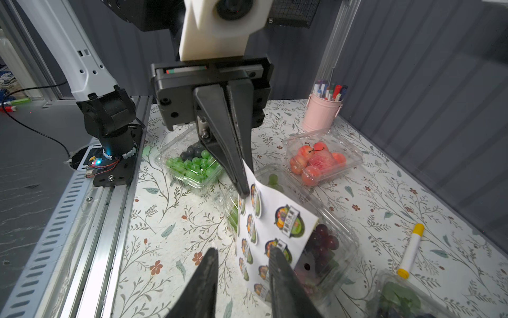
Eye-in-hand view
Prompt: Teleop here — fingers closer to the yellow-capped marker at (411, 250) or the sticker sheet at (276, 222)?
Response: the sticker sheet

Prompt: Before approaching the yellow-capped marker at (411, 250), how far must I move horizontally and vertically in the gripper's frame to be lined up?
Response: right 0.305 m and down 0.204 m

